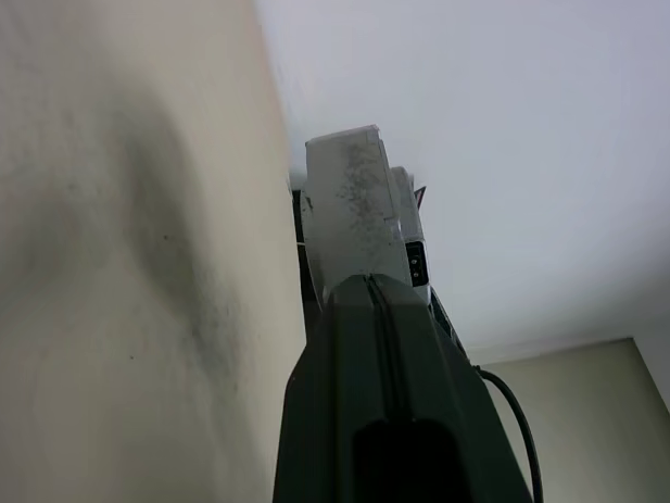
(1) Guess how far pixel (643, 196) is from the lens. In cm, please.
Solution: Estimated at 95.2 cm.
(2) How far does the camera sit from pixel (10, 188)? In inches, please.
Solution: Depth: 4.3 in.
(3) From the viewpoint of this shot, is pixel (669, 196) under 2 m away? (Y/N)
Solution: Y
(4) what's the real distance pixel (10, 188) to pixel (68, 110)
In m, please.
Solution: Just about 0.042 m.
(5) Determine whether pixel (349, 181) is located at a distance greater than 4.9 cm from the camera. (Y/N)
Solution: Y
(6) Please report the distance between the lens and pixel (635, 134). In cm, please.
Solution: 83.8 cm from the camera.
